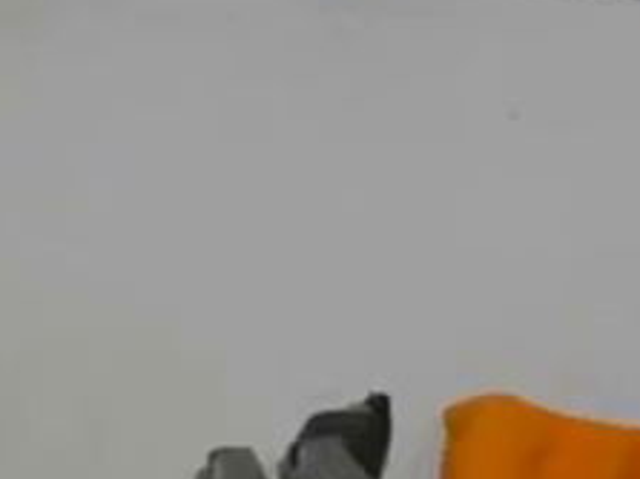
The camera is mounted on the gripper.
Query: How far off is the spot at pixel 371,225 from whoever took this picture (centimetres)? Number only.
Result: 28.6
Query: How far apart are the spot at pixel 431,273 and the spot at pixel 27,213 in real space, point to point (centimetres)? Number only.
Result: 11.2
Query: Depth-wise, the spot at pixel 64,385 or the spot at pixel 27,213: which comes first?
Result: spot at pixel 64,385
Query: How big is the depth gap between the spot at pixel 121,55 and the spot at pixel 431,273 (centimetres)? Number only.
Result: 7.2
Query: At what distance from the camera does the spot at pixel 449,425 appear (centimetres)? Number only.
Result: 22.8
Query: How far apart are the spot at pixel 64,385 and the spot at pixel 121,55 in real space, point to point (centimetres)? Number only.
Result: 14.8
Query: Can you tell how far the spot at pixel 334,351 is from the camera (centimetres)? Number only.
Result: 24.8
